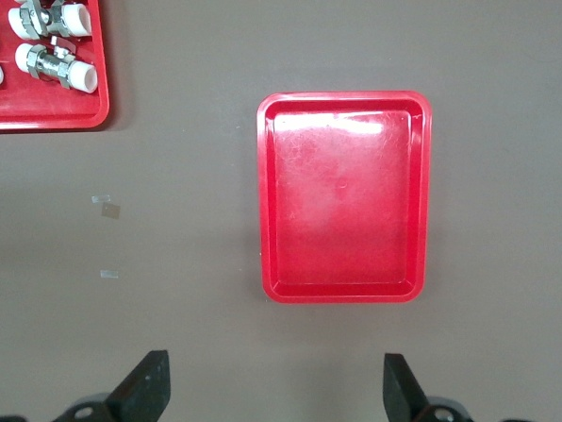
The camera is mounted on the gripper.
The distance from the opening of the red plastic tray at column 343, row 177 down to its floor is 30 millimeters.
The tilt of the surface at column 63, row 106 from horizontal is 2°.
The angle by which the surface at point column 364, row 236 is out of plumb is 90°.
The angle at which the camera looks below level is 81°.
